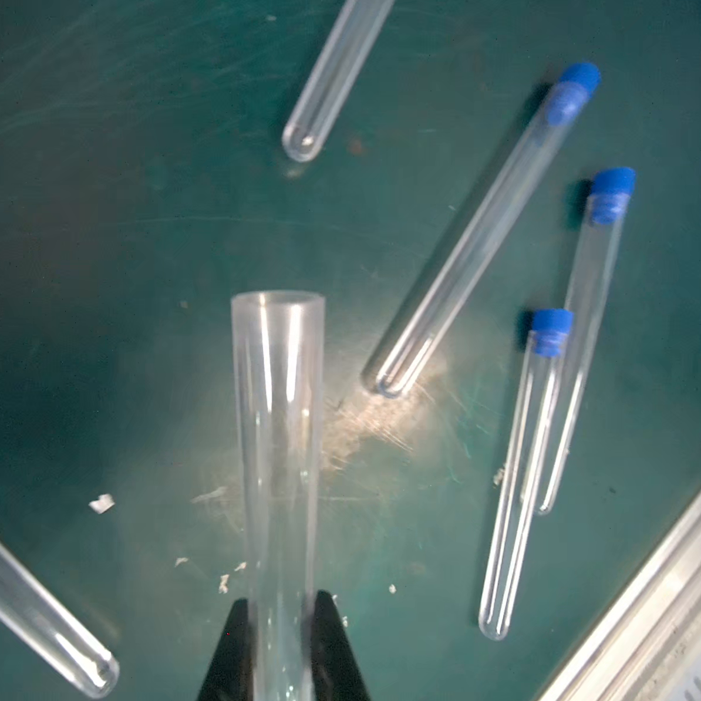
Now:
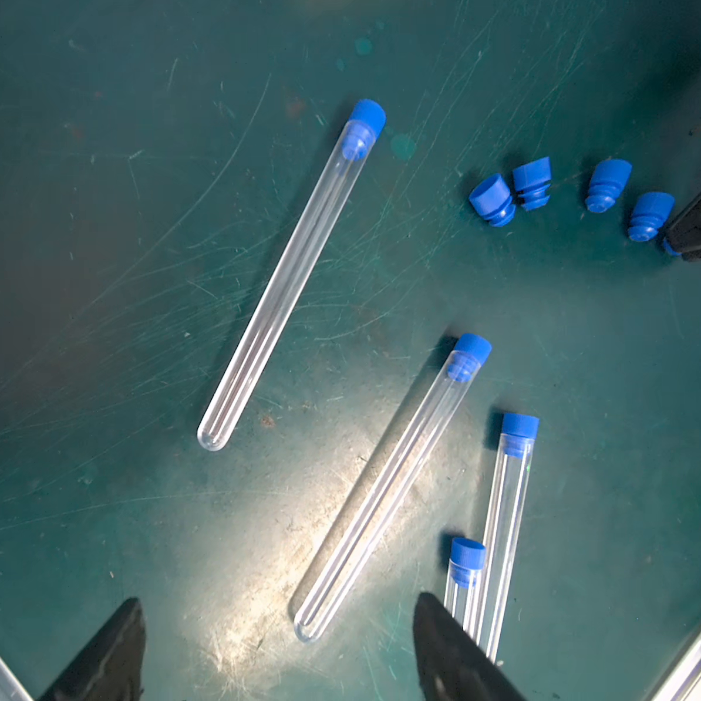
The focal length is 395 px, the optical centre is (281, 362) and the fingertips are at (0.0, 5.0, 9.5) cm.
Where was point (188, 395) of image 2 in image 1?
[270, 97]
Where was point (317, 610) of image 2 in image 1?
[398, 373]
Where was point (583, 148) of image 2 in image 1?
out of view
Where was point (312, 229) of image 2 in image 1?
out of view
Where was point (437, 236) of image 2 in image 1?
out of view
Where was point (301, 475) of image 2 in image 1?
[388, 217]
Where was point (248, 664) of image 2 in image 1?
[327, 426]
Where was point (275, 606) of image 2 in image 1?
[355, 366]
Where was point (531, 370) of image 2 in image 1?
[623, 136]
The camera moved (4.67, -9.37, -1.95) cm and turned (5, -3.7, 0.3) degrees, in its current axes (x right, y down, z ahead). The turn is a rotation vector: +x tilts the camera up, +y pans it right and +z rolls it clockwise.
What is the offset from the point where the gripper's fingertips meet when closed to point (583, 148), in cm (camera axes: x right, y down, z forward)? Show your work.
Same point in image 1: out of view, so can't triangulate
Estimated depth ≈ 21.0 cm
Right of the camera ≈ 16.1 cm
Down from the camera ≈ -10.7 cm
From the fingertips = (right, down, depth) - fingertips = (16.1, -10.7, 21.0) - (0.0, 5.0, 9.5) = (16.1, -15.7, 11.5) cm
Would the fingertips close on that exact spot? no
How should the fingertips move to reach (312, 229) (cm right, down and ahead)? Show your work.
Same point in image 1: out of view, so can't triangulate
Estimated depth ≈ 18.2 cm
Right of the camera ≈ 1.4 cm
Down from the camera ≈ -5.8 cm
From the fingertips = (right, down, depth) - fingertips = (1.4, -5.8, 18.2) - (0.0, 5.0, 9.5) = (1.4, -10.8, 8.7) cm
Would the fingertips close on that exact spot? no
